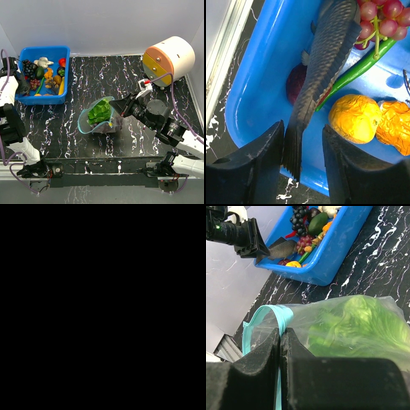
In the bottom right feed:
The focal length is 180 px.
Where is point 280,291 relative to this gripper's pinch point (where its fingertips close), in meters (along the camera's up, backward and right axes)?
(0.082, -0.543, -0.085)

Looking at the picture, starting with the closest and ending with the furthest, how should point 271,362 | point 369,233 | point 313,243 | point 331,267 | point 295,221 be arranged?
point 271,362, point 331,267, point 369,233, point 313,243, point 295,221

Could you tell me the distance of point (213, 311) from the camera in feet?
2.355

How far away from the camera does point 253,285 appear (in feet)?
2.628

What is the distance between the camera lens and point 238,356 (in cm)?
66.6

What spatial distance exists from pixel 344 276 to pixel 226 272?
46.1cm

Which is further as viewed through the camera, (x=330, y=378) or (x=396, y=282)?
(x=396, y=282)

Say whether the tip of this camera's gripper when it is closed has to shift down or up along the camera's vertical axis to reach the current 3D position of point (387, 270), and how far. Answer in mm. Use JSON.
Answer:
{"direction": "up", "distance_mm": 109}

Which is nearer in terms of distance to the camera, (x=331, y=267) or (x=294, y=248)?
(x=331, y=267)

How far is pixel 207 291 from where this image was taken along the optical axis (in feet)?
2.231

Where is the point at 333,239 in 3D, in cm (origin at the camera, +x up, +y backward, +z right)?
(17.5, -48.2, 6.4)

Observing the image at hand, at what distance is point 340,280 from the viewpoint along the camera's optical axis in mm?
541

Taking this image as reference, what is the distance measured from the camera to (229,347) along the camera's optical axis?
2.375 ft

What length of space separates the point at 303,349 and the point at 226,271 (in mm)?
711

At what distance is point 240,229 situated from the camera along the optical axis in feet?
1.620

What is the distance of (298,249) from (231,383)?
2.234ft

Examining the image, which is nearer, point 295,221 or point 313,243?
point 313,243

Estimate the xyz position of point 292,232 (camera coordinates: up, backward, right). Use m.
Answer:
(0.288, -0.702, -0.062)

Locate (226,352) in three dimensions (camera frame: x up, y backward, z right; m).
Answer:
(-0.182, -0.718, -0.329)

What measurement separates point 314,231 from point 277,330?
60.1cm

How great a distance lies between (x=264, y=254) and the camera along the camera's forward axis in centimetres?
57.9

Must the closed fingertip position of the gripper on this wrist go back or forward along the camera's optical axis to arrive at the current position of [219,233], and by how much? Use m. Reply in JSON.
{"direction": "forward", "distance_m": 0.291}

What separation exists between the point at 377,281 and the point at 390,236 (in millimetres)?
141

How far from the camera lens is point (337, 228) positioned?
1.569ft

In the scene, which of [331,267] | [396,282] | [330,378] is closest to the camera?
[330,378]

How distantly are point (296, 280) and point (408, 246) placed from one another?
338 mm

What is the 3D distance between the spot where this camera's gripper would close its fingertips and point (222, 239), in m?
0.414
